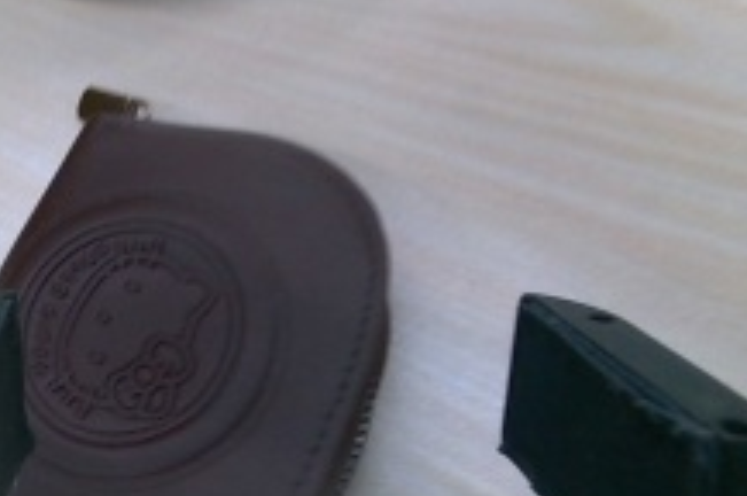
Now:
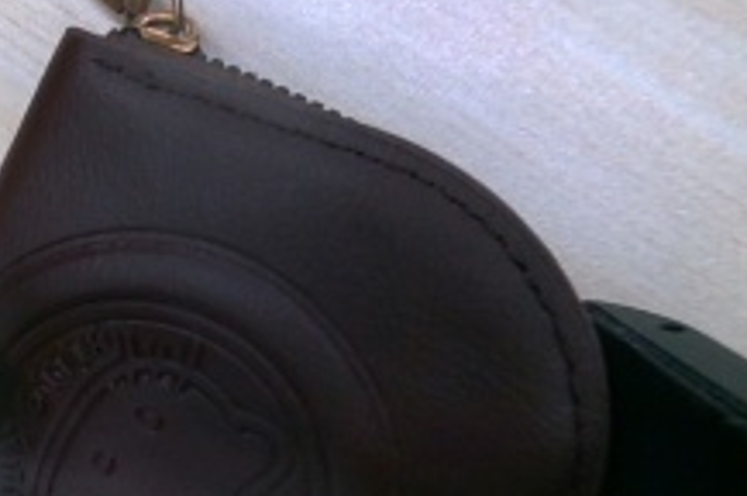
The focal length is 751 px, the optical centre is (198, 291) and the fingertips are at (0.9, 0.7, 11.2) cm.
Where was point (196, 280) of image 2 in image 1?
[159, 208]
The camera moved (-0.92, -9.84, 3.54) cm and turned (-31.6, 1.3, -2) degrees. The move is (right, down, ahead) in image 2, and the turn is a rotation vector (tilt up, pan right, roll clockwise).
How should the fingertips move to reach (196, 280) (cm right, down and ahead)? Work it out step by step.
In image 1: (159, 208)
Lens distortion: small
Corrected for the turn = (159, 208) rotated by (31.6, -1.3, 2) degrees = (141, -297)
Parallax in y = -297 - 280 = -577 px
Pixels from centre = -297 - 291 = -588 px
Depth = (focal length × move down - pixels from centre × move ahead) / parallax = (751 × (-9.84) - (-588) × 3.54) / (-577) = (-7389.84 - (-2081.52)) / (-577) = -5308.32 / (-577) = 9.2 cm
Right of the camera = (x - centre x) × depth / focal length = (196 - 198) × 9.2 / 751 = 0.0 cm
Down from the camera = (y - centre y) × depth / focal length = (280 - 291) × 9.2 / 751 = -0.1 cm
From the fingertips = (right, down, depth) - fingertips = (0.0, -0.1, 9.2) - (0.9, 0.7, 11.2) = (-0.9, -0.8, -2.0) cm
If I closed now, would that point be between the fingertips? maybe
